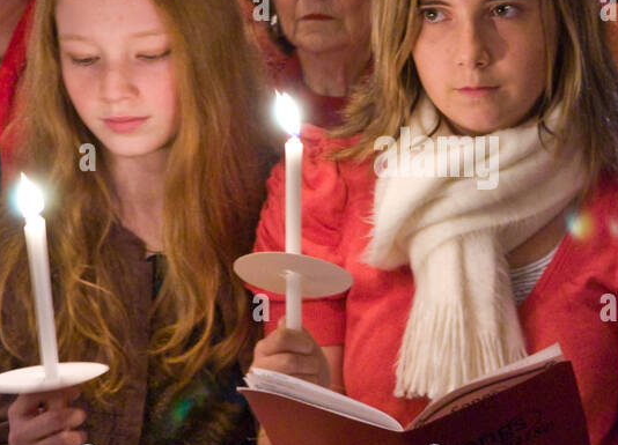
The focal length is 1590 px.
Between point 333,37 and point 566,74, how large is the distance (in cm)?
84

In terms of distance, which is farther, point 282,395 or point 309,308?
point 309,308

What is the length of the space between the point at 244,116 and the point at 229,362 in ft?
1.32

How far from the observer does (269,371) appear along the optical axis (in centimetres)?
192

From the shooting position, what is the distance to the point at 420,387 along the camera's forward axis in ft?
7.36

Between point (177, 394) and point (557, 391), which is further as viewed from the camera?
point (177, 394)

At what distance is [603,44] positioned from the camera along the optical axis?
7.78 feet

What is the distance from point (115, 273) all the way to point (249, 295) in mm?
208

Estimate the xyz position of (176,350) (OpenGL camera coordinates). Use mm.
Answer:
(-199, -194, -2427)

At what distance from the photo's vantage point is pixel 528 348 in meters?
2.30

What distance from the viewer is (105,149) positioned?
258cm

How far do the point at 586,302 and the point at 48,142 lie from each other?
2.98ft

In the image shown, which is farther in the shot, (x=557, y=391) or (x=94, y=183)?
(x=94, y=183)

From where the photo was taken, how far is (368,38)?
3120 millimetres

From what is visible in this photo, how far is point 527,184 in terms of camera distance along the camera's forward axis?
2.29 m

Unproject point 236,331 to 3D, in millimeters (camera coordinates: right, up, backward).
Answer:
(-109, -165, -2432)

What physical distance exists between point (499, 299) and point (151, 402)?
0.56 m

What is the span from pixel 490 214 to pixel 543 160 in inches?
4.4

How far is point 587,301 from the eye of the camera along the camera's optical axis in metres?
2.27

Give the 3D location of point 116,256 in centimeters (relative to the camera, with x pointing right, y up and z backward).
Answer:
(-30, -5, -248)

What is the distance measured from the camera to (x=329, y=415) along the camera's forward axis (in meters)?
1.88
